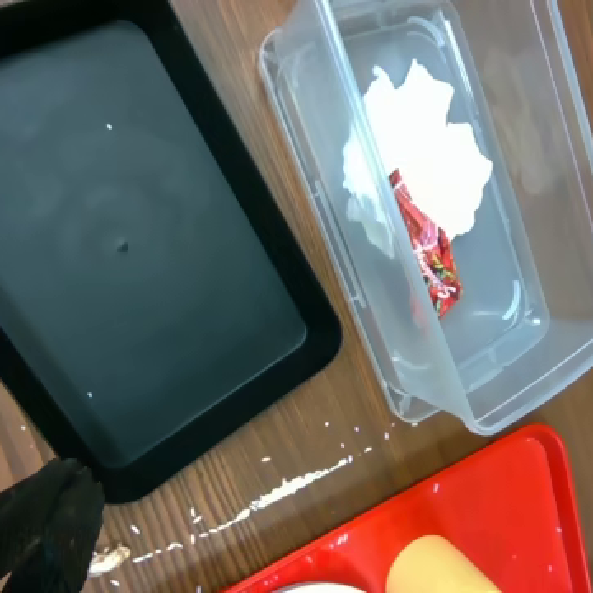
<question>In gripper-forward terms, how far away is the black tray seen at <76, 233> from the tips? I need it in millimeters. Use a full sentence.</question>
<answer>To be level with the black tray seen at <76, 233>, the gripper must still advance 243 mm.</answer>
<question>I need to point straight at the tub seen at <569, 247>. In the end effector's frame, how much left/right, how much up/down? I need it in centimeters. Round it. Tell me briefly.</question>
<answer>Move 18 cm right and 9 cm down.</answer>
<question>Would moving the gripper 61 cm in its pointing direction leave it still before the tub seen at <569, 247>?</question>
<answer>No</answer>
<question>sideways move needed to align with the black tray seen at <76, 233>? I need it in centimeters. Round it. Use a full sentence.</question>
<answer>The side offset from the fingertips to the black tray seen at <76, 233> works out to 17 cm left.</answer>
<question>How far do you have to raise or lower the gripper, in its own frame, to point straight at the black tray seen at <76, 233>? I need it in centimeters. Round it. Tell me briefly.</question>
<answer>Shift 4 cm down.</answer>
